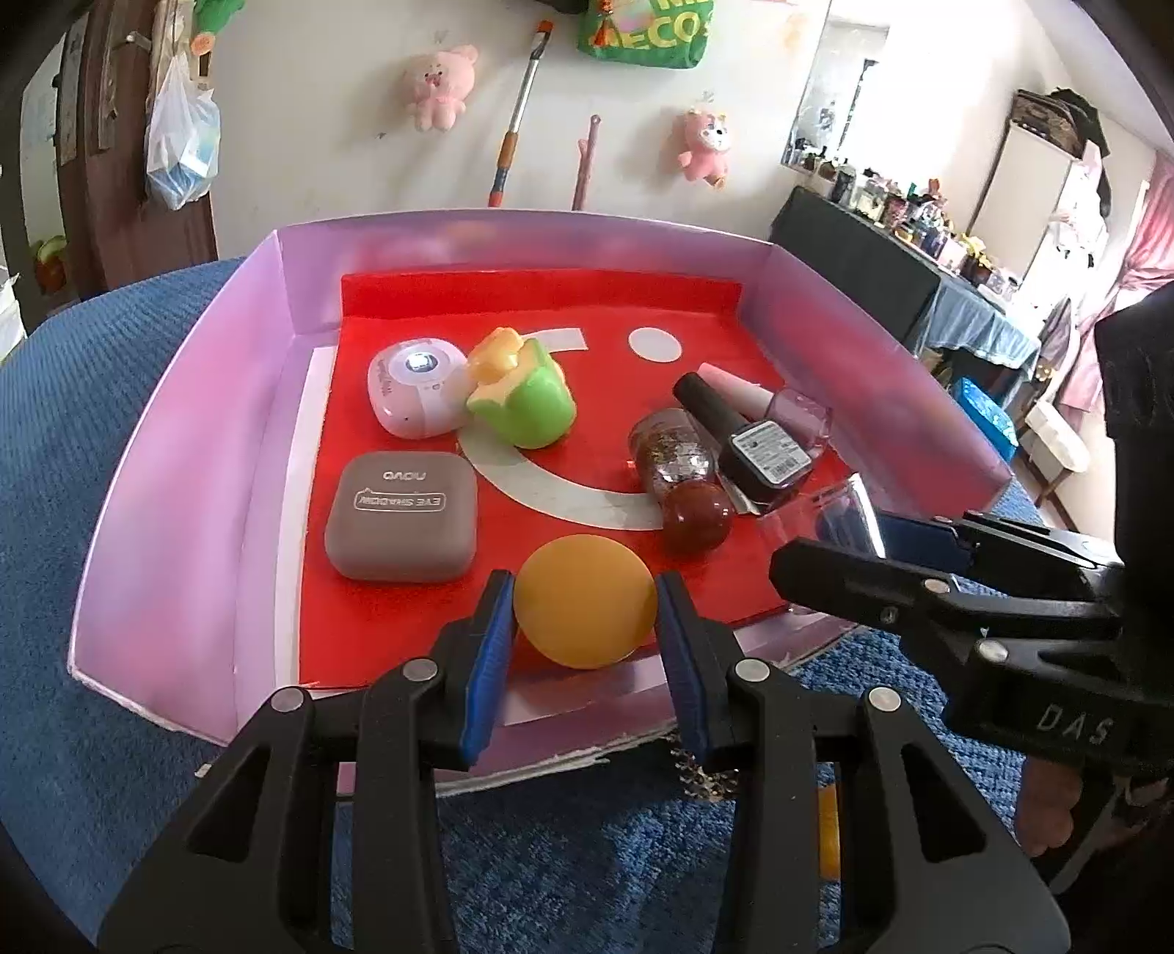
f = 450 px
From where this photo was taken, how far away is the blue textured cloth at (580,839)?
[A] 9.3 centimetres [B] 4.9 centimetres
A
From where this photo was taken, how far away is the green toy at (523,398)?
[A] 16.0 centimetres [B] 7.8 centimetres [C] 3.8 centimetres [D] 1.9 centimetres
A
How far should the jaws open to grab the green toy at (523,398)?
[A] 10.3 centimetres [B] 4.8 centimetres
B
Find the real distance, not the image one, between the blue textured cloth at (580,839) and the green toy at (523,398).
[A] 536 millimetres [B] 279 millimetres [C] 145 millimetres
C
